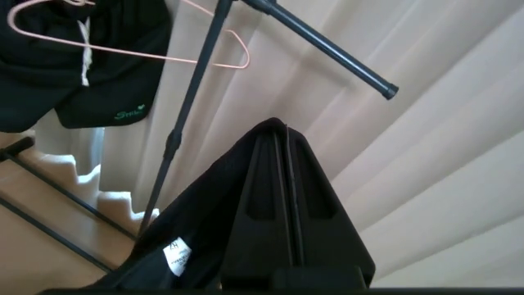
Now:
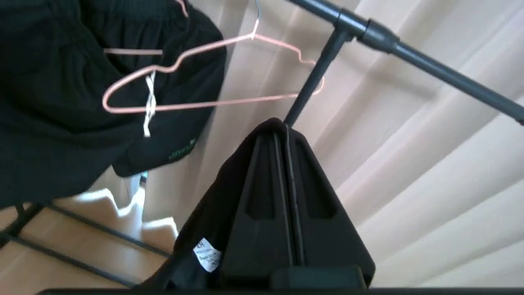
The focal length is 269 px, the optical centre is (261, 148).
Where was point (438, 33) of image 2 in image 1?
[353, 23]
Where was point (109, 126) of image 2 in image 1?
[45, 67]
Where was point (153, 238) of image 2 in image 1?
[109, 209]
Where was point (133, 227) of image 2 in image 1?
[89, 194]
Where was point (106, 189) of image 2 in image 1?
[72, 154]
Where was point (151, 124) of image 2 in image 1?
[90, 75]
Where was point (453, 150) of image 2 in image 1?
[371, 144]
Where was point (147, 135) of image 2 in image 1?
[86, 85]
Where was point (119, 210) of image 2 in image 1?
[78, 176]
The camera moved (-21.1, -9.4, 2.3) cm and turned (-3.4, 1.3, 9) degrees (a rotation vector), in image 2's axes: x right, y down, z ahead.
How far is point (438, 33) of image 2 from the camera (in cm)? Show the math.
Match in image 1: (353, 23)
Lens distortion: small
With the camera's turn undone = (353, 23) rotated by (3.4, -1.3, -9) degrees = (327, -9)
Parallax in x = 327 - 438 = -111 px
Pixels from centre = 327 - 261 = 66 px
Depth = (focal length · move right - pixels from centre · move ahead) / parallax = (269 · (-21.1) - 66 · 2.3) / (-111) = (-5675.9 - 151.8) / (-111) = -5827.7 / (-111) = 52.5 cm
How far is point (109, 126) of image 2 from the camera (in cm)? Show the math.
Match in image 1: (45, 67)
Lens distortion: small
With the camera's turn undone = (45, 67) rotated by (3.4, -1.3, -9) degrees = (19, 84)
Parallax in x = 19 - 109 = -90 px
Pixels from centre = 19 - 261 = -242 px
Depth = (focal length · move right - pixels from centre · move ahead) / parallax = (269 · (-21.1) - (-242) · 2.3) / (-90) = (-5675.9 - (-556.6)) / (-90) = -5119.3 / (-90) = 56.9 cm
